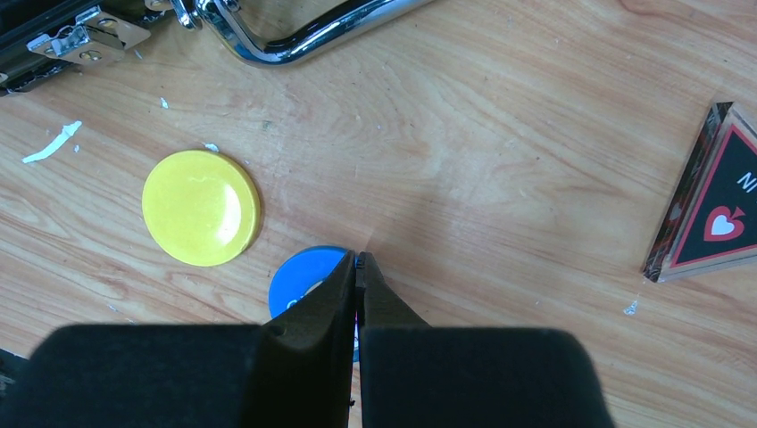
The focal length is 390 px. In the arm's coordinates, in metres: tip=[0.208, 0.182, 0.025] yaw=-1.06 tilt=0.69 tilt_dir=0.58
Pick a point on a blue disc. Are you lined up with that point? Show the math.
Blue disc: pixel (304, 277)
Where the gripper would land, going straight down: (363, 251)
Offset right in the picture ≈ -0.025 m
Offset up in the picture ≈ -0.011 m
Picture right, in the arm's axes = (cos(yaw), sin(yaw)) = (cos(-1.06), sin(-1.06)) = (0.489, -0.872)
Picture up, in the arm's axes = (-sin(yaw), cos(yaw)) = (0.872, 0.489)
Move = offset right · picture right + offset up · picture up = -0.025 · (0.489, -0.872) + (-0.011) · (0.872, 0.489) = (-0.022, 0.016) m
Target = tip + move = (0.208, 0.182) + (-0.022, 0.016) = (0.186, 0.198) m
Distance to move = √((-0.022)² + 0.016²) = 0.027 m
Lined up (within 0.02 m)? 0.027 ≥ 0.02, so no
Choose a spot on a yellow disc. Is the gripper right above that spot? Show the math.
Yellow disc: pixel (203, 208)
Where the gripper would land, going straight down: (363, 251)
Offset right in the picture ≈ -0.066 m
Offset up in the picture ≈ 0.019 m
Picture right, in the arm's axes = (cos(yaw), sin(yaw)) = (cos(-1.06), sin(-1.06)) = (0.489, -0.872)
Picture up, in the arm's axes = (-sin(yaw), cos(yaw)) = (0.872, 0.489)
Move = offset right · picture right + offset up · picture up = -0.066 · (0.489, -0.872) + 0.019 · (0.872, 0.489) = (-0.016, 0.067) m
Target = tip + move = (0.208, 0.182) + (-0.016, 0.067) = (0.192, 0.249) m
Distance to move = √((-0.016)² + 0.067²) = 0.069 m
Lined up (within 0.02 m)? 0.069 ≥ 0.02, so no
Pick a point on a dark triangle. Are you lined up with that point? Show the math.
Dark triangle: pixel (715, 215)
Where the gripper would land, going straight down: (363, 251)
Offset right in the picture ≈ 0.134 m
Offset up in the picture ≈ 0.019 m
Picture right, in the arm's axes = (cos(yaw), sin(yaw)) = (cos(-1.06), sin(-1.06)) = (0.489, -0.872)
Picture up, in the arm's axes = (-sin(yaw), cos(yaw)) = (0.872, 0.489)
Move = offset right · picture right + offset up · picture up = 0.134 · (0.489, -0.872) + 0.019 · (0.872, 0.489) = (0.082, -0.108) m
Target = tip + move = (0.208, 0.182) + (0.082, -0.108) = (0.290, 0.074) m
Distance to move = √(0.082² + (-0.108)²) = 0.136 m
Lined up (within 0.02 m)? 0.136 ≥ 0.02, so no
